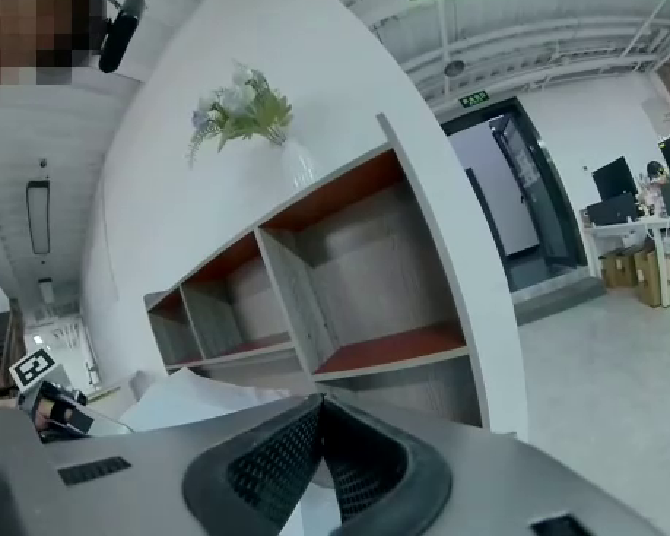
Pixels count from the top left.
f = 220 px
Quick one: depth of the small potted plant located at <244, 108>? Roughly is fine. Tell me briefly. Close to 0.34 metres.
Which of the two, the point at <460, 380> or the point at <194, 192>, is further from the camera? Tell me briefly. Probably the point at <194, 192>.
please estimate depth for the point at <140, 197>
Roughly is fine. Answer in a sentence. It's about 0.87 metres away.
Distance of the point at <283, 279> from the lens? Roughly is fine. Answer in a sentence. I'd say 0.38 metres.
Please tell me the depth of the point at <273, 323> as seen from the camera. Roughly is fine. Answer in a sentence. That's 0.54 metres.
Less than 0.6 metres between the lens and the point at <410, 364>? yes
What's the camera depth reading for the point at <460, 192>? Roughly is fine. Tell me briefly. About 0.35 metres from the camera.
